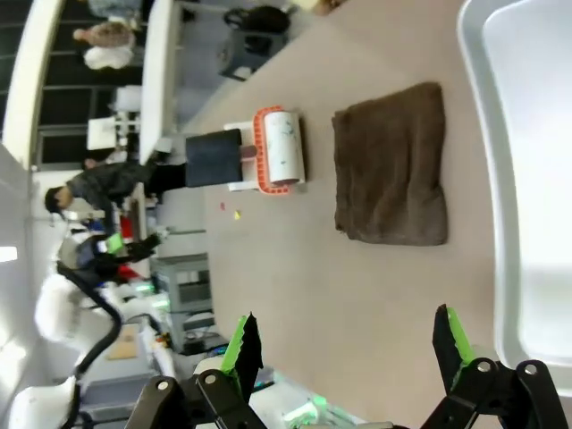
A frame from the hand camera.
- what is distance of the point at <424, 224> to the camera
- About 0.30m.
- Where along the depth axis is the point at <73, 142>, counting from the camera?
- About 5.09m.
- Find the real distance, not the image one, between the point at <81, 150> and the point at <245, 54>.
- About 4.89m.
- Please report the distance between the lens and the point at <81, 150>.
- About 5.20m.
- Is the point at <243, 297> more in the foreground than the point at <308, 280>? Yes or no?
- No.
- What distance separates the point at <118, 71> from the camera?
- About 5.18m.
